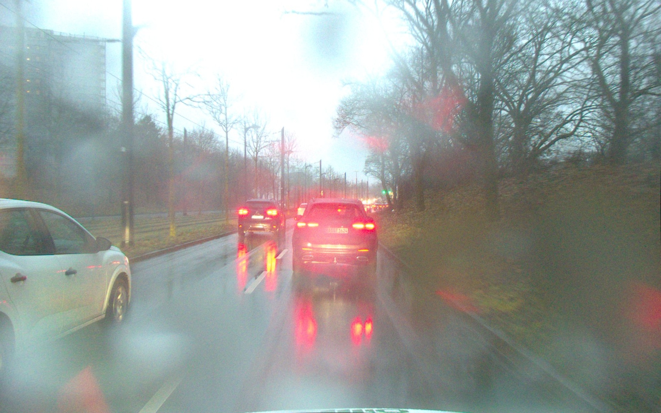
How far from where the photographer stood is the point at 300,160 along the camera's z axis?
11.3 metres

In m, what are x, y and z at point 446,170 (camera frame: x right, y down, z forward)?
(6.53, -1.85, 33.03)

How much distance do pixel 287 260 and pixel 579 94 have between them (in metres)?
11.3

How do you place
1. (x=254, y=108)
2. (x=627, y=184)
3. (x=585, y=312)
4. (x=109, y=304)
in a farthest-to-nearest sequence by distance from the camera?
(x=254, y=108) > (x=627, y=184) > (x=585, y=312) > (x=109, y=304)

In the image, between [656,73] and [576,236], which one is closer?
[576,236]

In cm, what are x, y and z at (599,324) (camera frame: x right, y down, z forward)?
(272, 120, 575)

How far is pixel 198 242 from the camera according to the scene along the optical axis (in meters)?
19.8

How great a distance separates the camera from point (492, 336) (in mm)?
6593

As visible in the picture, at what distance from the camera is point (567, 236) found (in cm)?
1006

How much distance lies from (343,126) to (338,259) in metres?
28.9

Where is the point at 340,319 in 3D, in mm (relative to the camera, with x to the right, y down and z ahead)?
(95, 2222, 11107)

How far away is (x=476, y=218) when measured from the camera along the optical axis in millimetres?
16225

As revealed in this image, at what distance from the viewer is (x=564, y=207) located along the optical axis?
12452 mm

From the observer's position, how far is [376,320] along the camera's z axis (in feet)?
36.3

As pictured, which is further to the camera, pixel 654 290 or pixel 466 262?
pixel 466 262

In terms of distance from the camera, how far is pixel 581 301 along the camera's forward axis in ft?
22.7

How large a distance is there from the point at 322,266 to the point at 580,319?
5.93m

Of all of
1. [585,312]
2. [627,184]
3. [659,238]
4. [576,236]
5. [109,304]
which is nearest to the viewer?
[109,304]

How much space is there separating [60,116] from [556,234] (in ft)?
95.5

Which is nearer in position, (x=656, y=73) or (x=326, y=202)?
(x=326, y=202)

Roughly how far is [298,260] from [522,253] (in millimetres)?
4351

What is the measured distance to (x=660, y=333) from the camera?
5140mm

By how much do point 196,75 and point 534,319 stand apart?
58.0ft
